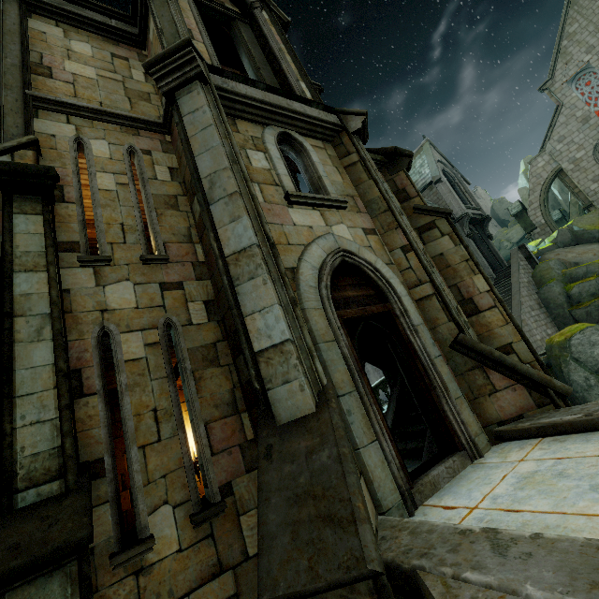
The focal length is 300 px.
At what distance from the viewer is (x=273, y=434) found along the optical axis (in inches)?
128

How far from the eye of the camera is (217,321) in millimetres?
5746

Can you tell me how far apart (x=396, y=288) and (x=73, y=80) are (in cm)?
866

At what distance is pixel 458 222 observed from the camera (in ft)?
84.9

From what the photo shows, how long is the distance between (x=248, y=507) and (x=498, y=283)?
25.2m

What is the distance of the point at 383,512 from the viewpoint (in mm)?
3529

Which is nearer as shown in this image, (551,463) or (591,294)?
(551,463)

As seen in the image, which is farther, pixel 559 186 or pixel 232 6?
pixel 559 186

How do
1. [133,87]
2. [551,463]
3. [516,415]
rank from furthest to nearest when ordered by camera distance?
1. [133,87]
2. [516,415]
3. [551,463]

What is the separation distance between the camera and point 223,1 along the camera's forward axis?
31.6 ft

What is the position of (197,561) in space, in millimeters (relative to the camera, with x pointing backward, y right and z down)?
(-3977, -1348, 3473)

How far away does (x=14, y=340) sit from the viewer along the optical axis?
3.76m

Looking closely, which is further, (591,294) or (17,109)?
(591,294)

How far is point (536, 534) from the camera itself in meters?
2.14

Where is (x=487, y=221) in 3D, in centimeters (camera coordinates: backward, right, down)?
(-2742, 1718, -716)

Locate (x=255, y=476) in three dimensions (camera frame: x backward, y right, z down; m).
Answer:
(-4.78, -0.69, 2.83)

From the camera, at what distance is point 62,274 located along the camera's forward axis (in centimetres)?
485

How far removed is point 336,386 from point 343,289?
1824mm

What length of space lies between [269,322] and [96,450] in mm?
2953

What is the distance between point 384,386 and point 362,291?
9.73m

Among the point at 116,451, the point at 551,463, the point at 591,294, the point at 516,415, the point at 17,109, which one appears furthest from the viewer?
the point at 591,294

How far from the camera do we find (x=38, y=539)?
9.34 feet

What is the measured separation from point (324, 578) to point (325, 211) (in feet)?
17.7
